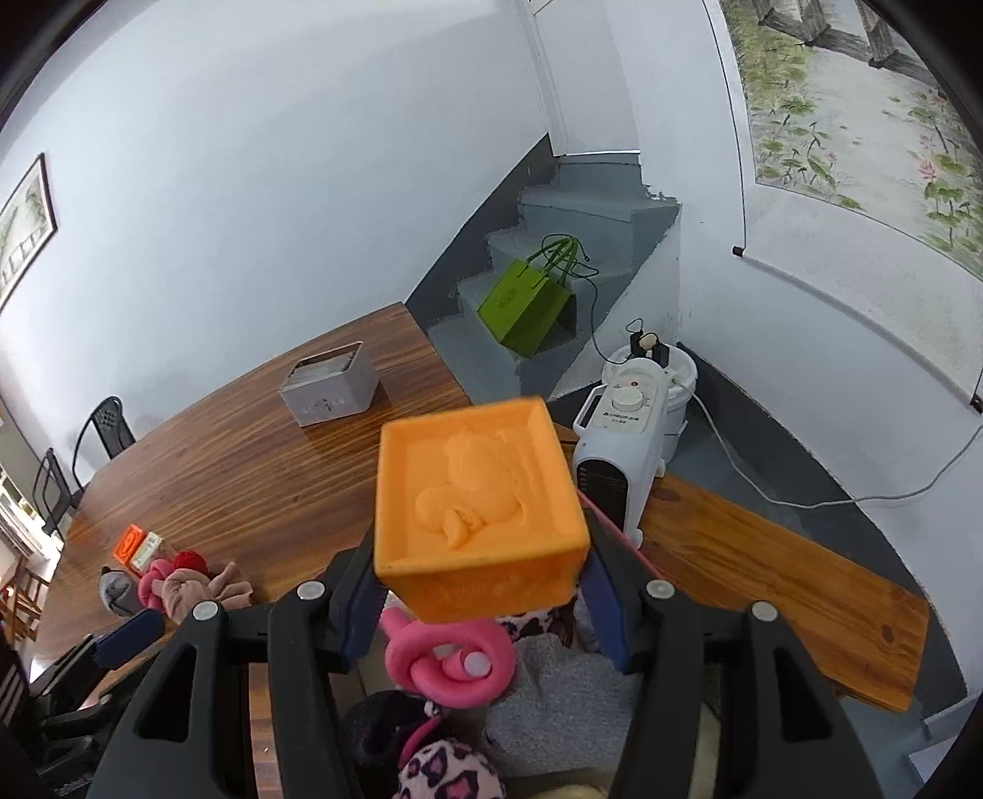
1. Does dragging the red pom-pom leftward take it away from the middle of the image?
Yes.
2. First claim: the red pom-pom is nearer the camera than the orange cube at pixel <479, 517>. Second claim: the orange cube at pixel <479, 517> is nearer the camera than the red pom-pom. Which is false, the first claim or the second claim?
The first claim.
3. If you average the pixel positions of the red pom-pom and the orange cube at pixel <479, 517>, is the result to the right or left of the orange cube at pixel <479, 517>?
Left.
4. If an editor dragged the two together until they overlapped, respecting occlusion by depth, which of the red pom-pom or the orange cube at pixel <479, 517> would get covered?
The red pom-pom.
